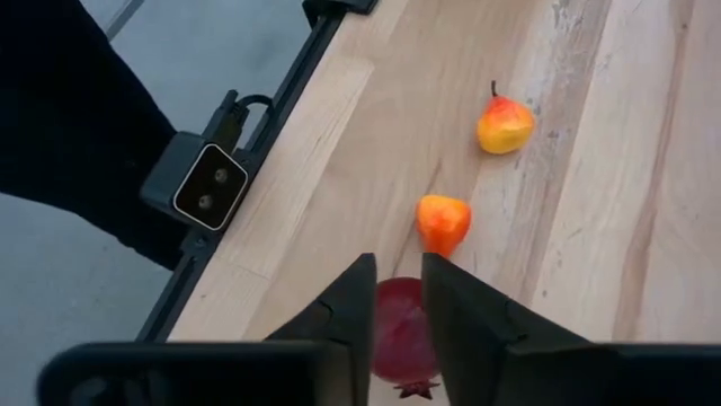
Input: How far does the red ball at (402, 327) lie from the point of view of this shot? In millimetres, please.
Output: Roughly 154 millimetres from the viewpoint.
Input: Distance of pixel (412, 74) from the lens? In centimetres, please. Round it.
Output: Its depth is about 26 centimetres.
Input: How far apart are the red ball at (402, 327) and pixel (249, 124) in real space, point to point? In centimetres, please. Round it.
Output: About 18 centimetres, straight-line.
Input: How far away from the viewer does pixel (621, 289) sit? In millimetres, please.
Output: Looks like 183 millimetres.
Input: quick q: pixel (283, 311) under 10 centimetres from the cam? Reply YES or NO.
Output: NO
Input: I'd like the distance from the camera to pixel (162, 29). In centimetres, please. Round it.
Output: Roughly 164 centimetres.
